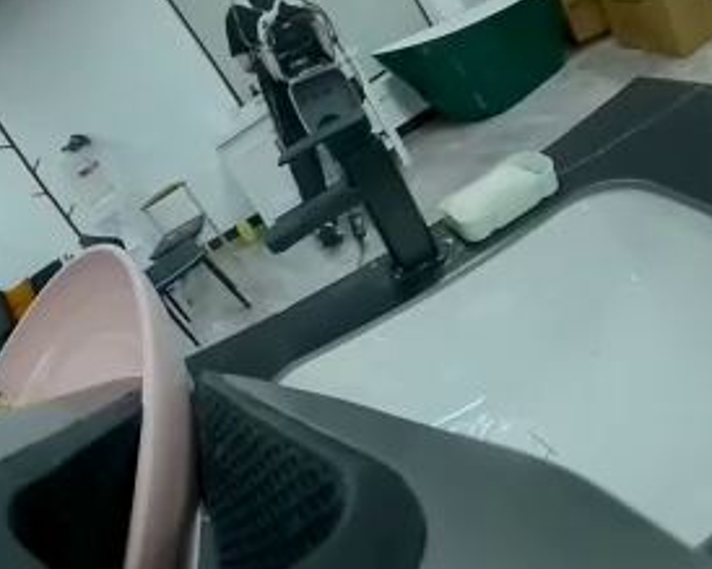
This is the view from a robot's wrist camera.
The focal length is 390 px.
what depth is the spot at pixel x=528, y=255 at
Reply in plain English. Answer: Seen from the camera, the spot at pixel x=528, y=255 lies at a depth of 0.404m.
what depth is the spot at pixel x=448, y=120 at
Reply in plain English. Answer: Seen from the camera, the spot at pixel x=448, y=120 lies at a depth of 2.679m.
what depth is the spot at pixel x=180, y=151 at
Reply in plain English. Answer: Seen from the camera, the spot at pixel x=180, y=151 lies at a depth of 2.486m.
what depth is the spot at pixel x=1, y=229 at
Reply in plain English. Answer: Seen from the camera, the spot at pixel x=1, y=229 lies at a depth of 2.335m.
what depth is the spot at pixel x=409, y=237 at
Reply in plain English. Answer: Seen from the camera, the spot at pixel x=409, y=237 lies at a depth of 0.432m.
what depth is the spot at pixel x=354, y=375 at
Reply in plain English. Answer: Seen from the camera, the spot at pixel x=354, y=375 lies at a depth of 0.394m.
